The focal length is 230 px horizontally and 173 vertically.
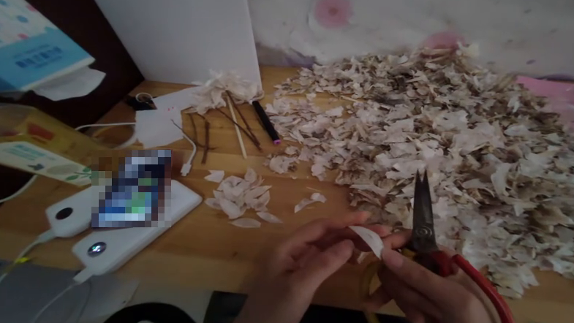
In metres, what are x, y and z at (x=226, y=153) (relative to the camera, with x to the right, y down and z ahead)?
(-0.105, -0.023, 0.424)

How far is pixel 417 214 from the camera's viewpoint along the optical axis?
0.648 ft

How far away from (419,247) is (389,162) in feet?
0.58

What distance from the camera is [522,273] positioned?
0.26m

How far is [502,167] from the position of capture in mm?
286

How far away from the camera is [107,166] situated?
38.4 cm

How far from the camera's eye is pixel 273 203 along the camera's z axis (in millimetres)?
363

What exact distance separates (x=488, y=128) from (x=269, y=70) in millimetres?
494

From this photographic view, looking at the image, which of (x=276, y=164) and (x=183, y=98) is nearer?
(x=276, y=164)

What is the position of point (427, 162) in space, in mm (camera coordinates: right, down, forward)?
(209, 2, 322)

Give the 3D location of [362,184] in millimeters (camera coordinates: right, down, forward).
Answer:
(113, 42, 337)

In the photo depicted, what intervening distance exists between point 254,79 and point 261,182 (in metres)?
0.27

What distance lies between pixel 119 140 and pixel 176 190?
7.92 inches

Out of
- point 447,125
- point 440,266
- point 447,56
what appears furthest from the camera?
point 447,56

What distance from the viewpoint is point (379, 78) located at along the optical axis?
463mm

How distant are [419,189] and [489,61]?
52.9 centimetres

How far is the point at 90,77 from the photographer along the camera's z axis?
1.230 ft

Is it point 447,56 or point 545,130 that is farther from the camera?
point 447,56

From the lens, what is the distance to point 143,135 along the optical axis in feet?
1.52

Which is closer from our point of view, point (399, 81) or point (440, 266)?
point (440, 266)

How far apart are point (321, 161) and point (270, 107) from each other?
0.19m

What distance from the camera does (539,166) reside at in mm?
311

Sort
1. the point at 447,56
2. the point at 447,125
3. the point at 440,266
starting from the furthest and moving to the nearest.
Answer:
the point at 447,56 > the point at 447,125 > the point at 440,266
